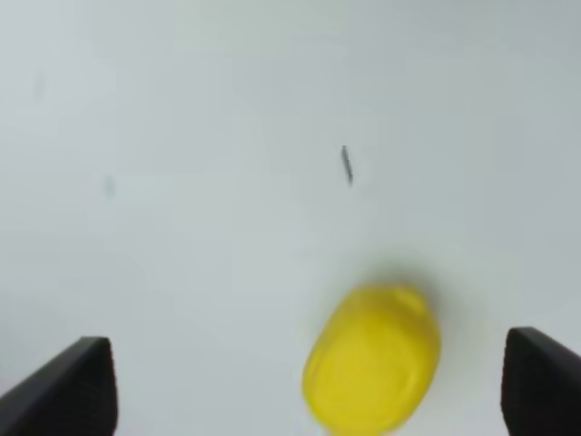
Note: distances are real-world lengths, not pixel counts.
Query: How much is the distance from the spot at pixel (55,293) to the spot at pixel (508,418)?
Result: Around 27.8 centimeters.
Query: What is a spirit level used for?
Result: A spirit level is used to check whether a surface is perfectly horizontal or vertical.
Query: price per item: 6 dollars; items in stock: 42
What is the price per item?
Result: The price per item is 6 dollars.
Query: how far away is the lemon at (372,368) from the camera in this shot
Result: Around 26.3 centimeters.
Query: What's the length of the vector from the lemon at (372,368) to the spot at pixel (1,242)?
Result: Around 22.3 centimeters.
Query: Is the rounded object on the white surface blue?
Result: No, it's yellow.
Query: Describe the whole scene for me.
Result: A shiny, rounded yellow object rests on a pale, mostly bare surface. There is a short dark mark on the surface, along with a few fainter spots. Two dark gripper fingers show at the lower left and lower right edges.
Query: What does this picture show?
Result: It shows a blurry view of a rounded yellow object on a pale surface, between two dark gripper fingers.
